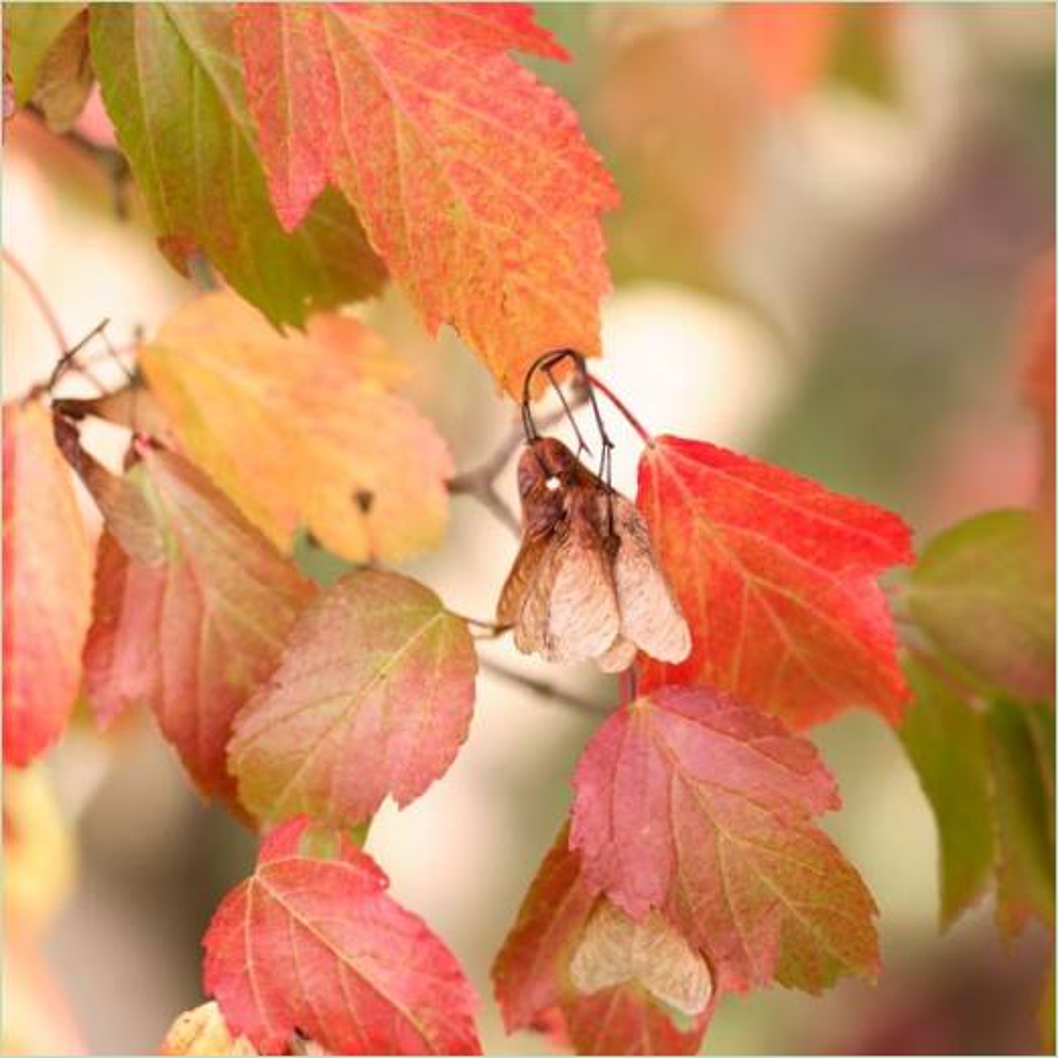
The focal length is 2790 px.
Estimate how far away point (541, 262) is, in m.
0.304
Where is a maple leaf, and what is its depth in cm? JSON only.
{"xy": [187, 618], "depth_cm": 33.4}
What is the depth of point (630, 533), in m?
0.298
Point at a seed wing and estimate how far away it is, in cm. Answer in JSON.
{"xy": [644, 589], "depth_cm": 29.7}
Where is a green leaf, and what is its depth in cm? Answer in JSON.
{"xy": [951, 782], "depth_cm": 38.3}
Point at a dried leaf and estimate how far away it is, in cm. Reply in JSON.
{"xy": [303, 429], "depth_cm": 36.6}
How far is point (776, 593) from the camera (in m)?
0.324
